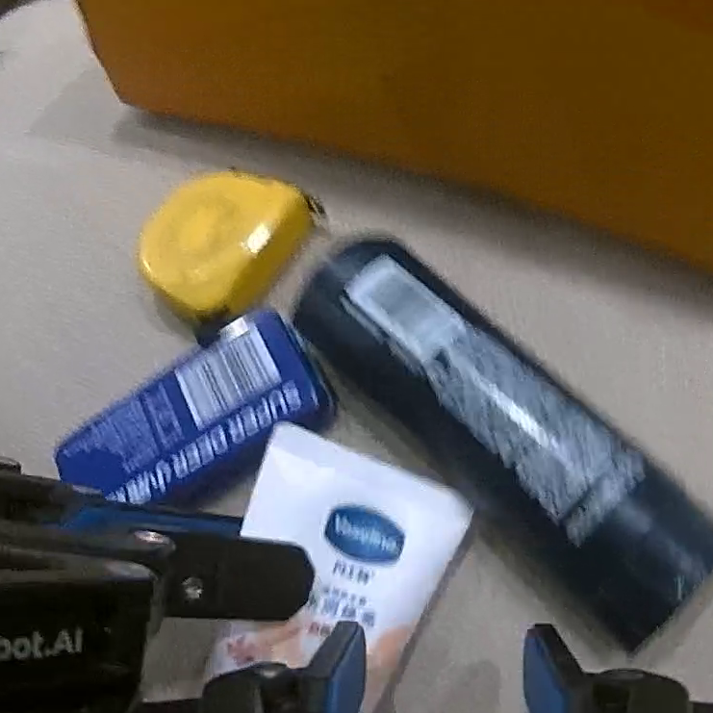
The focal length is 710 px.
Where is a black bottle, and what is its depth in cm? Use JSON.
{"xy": [541, 466], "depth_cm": 15.9}
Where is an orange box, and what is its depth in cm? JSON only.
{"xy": [674, 36], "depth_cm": 13.8}
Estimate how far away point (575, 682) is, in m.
0.101
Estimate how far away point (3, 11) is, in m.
0.363
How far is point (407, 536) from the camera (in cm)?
16.7
